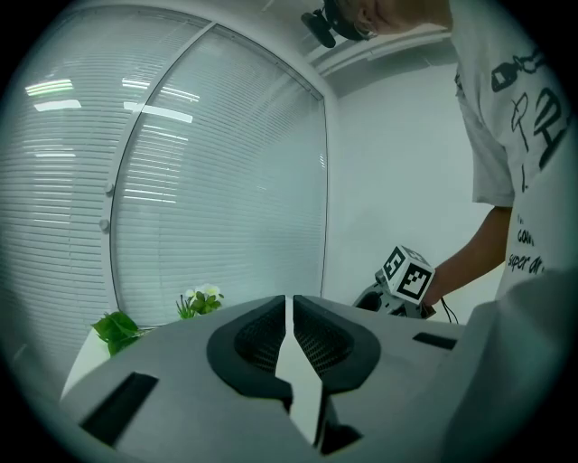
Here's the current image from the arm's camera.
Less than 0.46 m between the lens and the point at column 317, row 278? No
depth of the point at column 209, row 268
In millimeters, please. Roughly 468 mm from the viewpoint.
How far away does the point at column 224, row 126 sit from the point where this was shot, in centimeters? It's 47.1 cm away.
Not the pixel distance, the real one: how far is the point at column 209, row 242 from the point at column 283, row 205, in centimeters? Straight line: 40.1 cm.
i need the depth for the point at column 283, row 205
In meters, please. About 0.712 m.
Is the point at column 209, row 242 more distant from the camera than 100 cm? No
